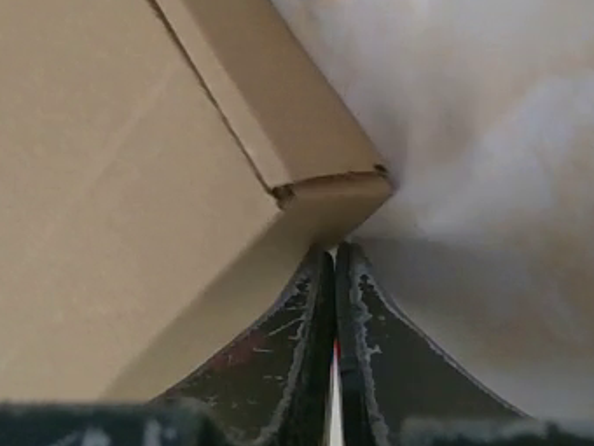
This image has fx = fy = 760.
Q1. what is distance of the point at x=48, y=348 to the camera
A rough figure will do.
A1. 16 centimetres.

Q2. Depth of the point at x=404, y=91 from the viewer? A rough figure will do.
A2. 14 centimetres.

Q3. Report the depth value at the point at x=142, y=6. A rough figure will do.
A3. 13 centimetres.

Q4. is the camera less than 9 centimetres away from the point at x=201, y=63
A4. Nope.

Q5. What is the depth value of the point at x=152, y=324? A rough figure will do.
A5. 14 centimetres.

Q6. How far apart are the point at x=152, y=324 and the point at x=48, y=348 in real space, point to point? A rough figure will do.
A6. 3 centimetres.

